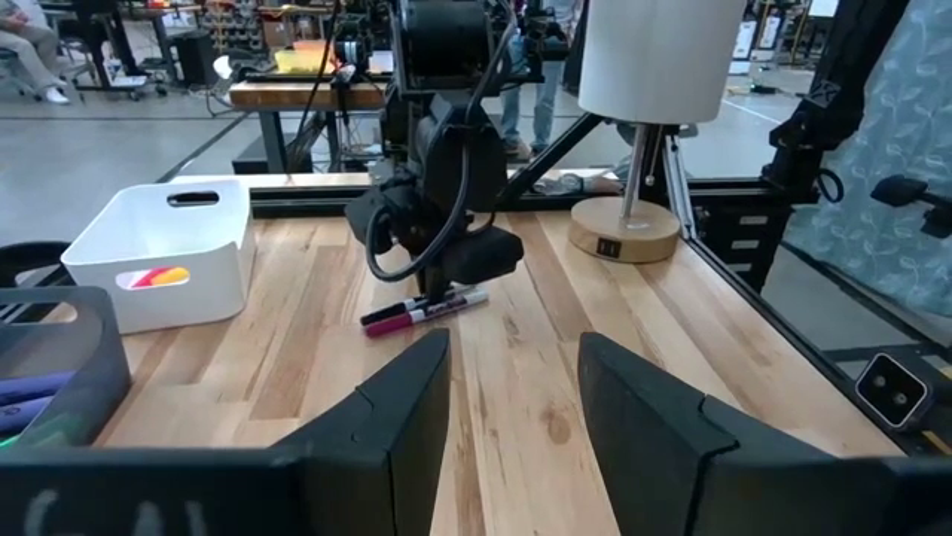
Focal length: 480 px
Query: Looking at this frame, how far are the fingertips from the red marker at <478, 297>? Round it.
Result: 40 cm
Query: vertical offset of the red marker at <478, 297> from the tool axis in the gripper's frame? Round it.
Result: down 14 cm
